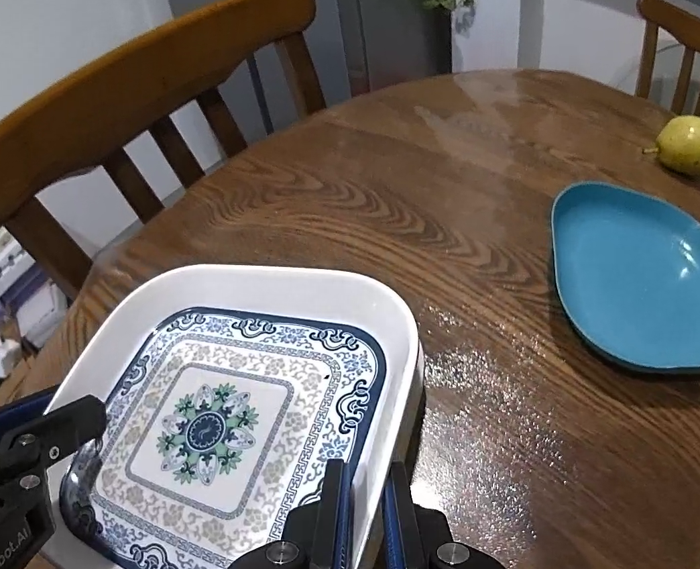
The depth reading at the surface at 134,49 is 32.0 centimeters.
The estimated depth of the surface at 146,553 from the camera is 11.4 centimeters.
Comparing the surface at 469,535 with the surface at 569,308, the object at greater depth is the surface at 569,308.
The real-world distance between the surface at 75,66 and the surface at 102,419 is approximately 156.8 centimeters.
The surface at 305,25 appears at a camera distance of 43.2 centimeters.
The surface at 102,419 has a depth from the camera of 14.9 centimeters.
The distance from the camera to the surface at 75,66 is 110.1 centimeters.
